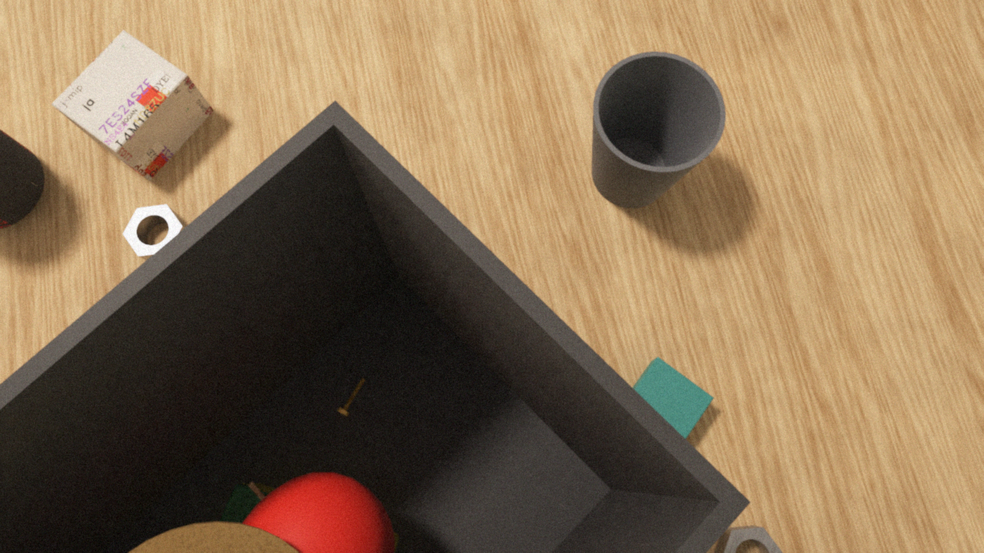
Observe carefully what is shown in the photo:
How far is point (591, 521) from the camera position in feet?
1.353

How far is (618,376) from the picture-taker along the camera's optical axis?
0.821 feet

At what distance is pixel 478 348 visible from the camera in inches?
17.26

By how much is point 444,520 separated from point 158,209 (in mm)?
266

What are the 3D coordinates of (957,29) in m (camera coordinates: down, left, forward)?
(-0.177, -0.334, 0.536)

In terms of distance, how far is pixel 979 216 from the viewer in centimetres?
50.0

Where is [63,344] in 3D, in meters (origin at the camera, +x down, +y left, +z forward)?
(0.023, 0.144, 0.251)

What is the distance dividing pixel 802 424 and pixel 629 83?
0.773ft

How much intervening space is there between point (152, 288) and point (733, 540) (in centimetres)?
34.1

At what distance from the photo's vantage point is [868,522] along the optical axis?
0.449 meters

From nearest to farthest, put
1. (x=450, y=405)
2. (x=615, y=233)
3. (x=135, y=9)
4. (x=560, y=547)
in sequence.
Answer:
(x=560, y=547)
(x=450, y=405)
(x=615, y=233)
(x=135, y=9)

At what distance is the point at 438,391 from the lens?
0.464m

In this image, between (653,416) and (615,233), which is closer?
(653,416)

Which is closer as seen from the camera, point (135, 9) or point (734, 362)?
point (734, 362)

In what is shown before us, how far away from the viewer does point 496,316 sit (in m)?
0.308

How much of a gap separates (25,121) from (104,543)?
0.289 meters

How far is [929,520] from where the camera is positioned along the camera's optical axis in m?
0.450
